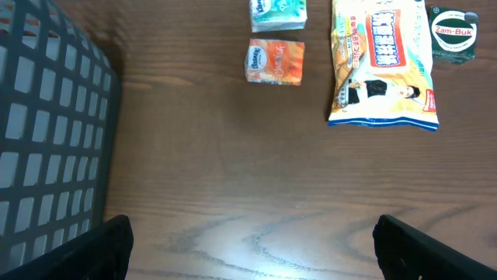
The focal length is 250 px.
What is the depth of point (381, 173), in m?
0.328
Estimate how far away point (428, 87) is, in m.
0.299
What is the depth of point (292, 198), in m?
0.330
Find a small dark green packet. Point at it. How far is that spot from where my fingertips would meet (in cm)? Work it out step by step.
Where the fingertips would meet: at (248, 229), depth ≈ 9.5 cm
Small dark green packet: at (453, 22), depth ≈ 32.2 cm
Ahead = object depth − fingertip depth = 32.2 − 9.5 = 22.7 cm
Right of the fingertips ≈ 26.2 cm
Down from the fingertips ≈ -18.5 cm
Straight-line distance = √(ahead² + right² + down²) = √(22.7² + 26.2² + (-18.5)²) = 39.3 cm
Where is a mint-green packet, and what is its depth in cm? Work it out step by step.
Pixel: (276, 15)
Opposite edges: (251, 16), (306, 13)
Size in pixels = √((306 − 251)² + (16 − 13)²) = 55 px
Actual size ≈ 7.2 cm
Distance = focal length × actual size / size in pixels = 250 × 7.2 / 55 = 32.7 cm
